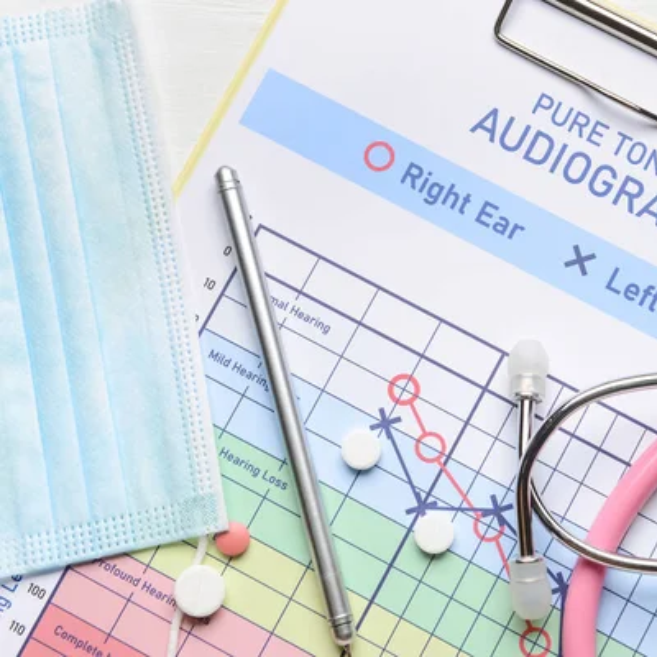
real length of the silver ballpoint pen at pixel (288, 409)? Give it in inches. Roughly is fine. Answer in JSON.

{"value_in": 6}

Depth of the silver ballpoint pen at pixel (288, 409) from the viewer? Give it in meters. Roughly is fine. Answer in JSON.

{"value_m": 0.50}

